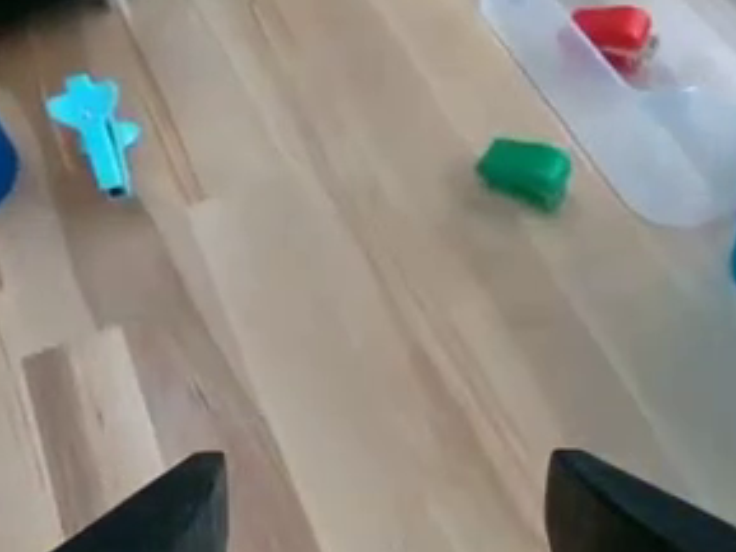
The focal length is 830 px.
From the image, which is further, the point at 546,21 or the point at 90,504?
the point at 546,21

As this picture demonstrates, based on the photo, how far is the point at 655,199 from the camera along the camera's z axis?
1.203 ft

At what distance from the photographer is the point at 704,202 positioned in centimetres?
36.1

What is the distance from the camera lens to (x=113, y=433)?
32.4cm

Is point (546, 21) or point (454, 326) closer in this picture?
point (454, 326)

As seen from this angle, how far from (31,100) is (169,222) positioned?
11.7 centimetres

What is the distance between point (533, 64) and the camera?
0.411 metres

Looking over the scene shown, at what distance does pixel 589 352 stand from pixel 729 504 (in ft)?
0.252

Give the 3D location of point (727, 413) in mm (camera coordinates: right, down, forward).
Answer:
(138, 53, 322)

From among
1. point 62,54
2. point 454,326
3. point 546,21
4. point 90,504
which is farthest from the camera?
point 62,54

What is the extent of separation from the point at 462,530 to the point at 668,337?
11.8 centimetres

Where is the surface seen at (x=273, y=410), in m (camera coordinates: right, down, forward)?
(-0.038, 0.054, 0.328)

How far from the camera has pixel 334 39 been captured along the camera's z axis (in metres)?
0.445

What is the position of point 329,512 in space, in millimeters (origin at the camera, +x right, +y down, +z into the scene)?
(-14, 89, 304)

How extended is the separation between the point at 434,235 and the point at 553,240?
52 mm

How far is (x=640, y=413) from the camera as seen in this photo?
32.3cm

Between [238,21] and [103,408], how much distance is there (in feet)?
0.760

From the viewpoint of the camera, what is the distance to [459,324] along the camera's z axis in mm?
347

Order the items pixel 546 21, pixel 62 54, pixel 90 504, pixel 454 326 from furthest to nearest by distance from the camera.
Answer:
1. pixel 62 54
2. pixel 546 21
3. pixel 454 326
4. pixel 90 504

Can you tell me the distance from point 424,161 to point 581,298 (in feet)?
0.327

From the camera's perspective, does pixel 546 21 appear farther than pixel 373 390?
Yes

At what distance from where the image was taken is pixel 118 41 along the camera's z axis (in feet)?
1.482

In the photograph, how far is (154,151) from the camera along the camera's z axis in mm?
407
